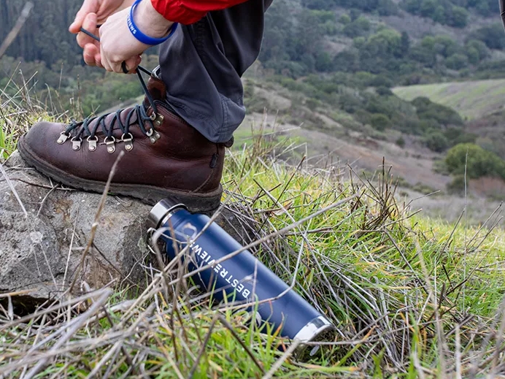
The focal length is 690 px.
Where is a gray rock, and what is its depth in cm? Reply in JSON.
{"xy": [34, 236], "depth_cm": 98.3}
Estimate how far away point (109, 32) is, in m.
0.982
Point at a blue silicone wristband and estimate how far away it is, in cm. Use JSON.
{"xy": [143, 34], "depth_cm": 96.2}
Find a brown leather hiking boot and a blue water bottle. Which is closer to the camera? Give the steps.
Brown leather hiking boot: at (142, 158), depth ≈ 106.4 cm
Blue water bottle: at (236, 272), depth ≈ 90.9 cm
Compare the depths: 90.9 < 106.4
Closer to the camera: blue water bottle
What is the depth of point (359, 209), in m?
1.265
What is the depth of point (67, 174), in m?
1.077
